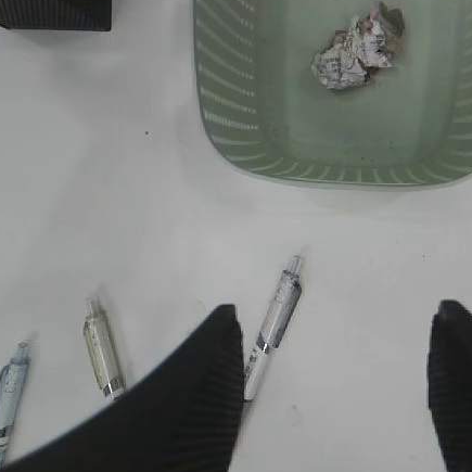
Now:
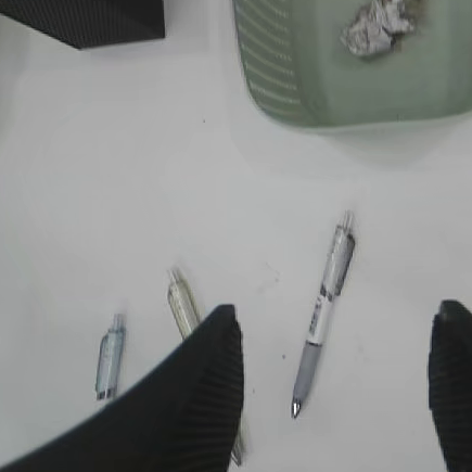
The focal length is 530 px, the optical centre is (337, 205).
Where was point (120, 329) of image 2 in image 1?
[25, 360]
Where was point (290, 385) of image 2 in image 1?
hidden
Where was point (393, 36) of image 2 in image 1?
[368, 69]
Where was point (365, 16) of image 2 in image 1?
[340, 43]
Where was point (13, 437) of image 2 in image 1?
out of view
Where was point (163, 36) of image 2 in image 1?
[108, 28]
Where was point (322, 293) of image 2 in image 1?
[259, 344]
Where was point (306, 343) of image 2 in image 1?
hidden
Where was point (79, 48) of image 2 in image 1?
[8, 28]
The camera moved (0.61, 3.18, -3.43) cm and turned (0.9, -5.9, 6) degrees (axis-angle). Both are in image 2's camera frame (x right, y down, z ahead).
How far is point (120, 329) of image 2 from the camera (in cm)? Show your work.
Match in image 1: (25, 360)
Lens distortion: small
Without the rotation = (25, 360) rotated by (-0.9, 5.9, -6) degrees = (110, 389)
Shift in y = 389 - 329 = 60 px
Pixels from centre = 389 - 205 = 184 px
Depth = (focal length * move down - pixels from centre * move ahead) / shift = (530 * 3.18 - 184 * (-3.43)) / 60 = (1685.4 - (-631.12)) / 60 = 2316.52 / 60 = 38.6 cm
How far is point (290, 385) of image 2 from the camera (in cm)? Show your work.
Match in image 1: hidden, so can't triangulate
Depth: about 38.0 cm
